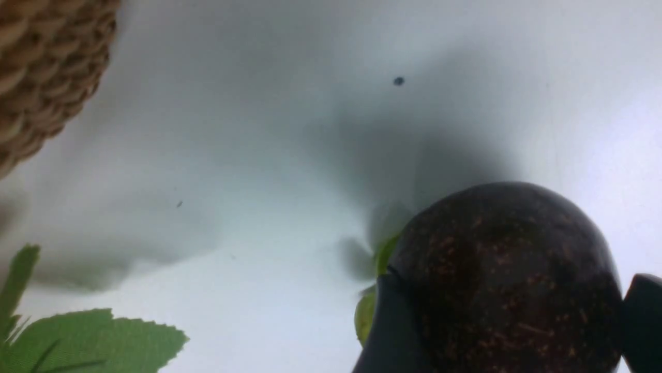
For this photo, is pixel x=423, y=188 or pixel x=466, y=295 closer to the camera?
Pixel x=466, y=295.
distance pixel x=6, y=252 and pixel x=465, y=170
138 mm.
Give me the range from the camera to pixel x=465, y=170.
142 mm.
